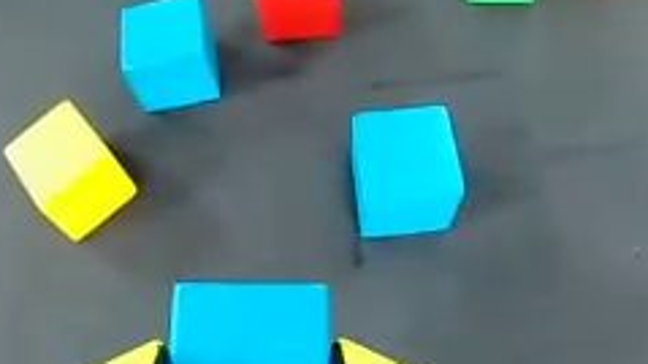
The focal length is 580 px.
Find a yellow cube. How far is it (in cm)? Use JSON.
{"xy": [63, 161], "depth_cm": 17.7}
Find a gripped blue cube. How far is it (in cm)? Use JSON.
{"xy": [248, 343], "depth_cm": 9.5}
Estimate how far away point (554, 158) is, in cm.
18.7
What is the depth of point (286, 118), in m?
0.21
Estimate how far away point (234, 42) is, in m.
0.23
